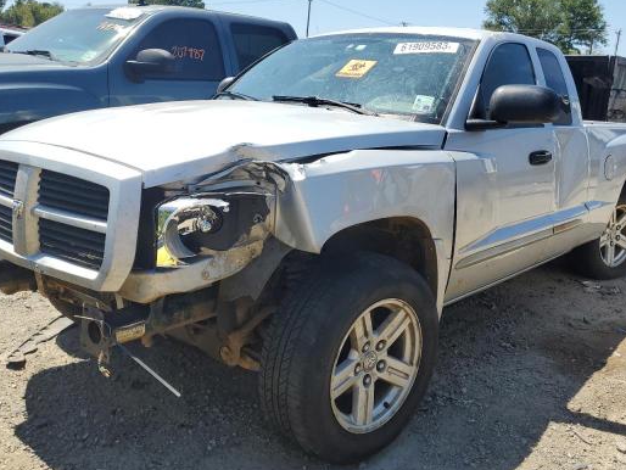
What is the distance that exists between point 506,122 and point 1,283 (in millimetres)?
2417

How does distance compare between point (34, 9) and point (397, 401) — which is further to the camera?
point (34, 9)

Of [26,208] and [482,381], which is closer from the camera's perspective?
[26,208]

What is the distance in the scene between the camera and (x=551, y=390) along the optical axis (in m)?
3.41

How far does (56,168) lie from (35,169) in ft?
0.50

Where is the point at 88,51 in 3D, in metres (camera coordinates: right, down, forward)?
(-1.94, -1.58, 5.52)

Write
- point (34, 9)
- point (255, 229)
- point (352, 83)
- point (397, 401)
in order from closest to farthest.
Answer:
point (255, 229), point (397, 401), point (352, 83), point (34, 9)

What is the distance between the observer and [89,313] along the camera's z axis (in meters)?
2.28

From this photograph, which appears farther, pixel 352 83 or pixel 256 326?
pixel 352 83

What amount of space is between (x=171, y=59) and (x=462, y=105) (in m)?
2.89

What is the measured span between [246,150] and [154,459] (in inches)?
52.5

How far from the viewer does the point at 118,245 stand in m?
2.09

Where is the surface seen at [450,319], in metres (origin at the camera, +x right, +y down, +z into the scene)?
(0.90, 0.56, 4.24)

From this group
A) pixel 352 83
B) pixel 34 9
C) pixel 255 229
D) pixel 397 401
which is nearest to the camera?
pixel 255 229

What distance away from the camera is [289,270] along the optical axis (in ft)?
8.67

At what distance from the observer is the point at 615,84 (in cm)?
1051

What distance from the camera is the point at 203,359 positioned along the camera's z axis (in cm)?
348

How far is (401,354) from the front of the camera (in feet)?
9.29

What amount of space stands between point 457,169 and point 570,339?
1813 millimetres

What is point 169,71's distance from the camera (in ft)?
17.2

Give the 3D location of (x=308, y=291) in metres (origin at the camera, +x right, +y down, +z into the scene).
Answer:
(-0.02, 0.21, 2.42)

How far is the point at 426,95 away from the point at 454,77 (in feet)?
0.62

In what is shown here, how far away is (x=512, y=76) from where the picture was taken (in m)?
3.66
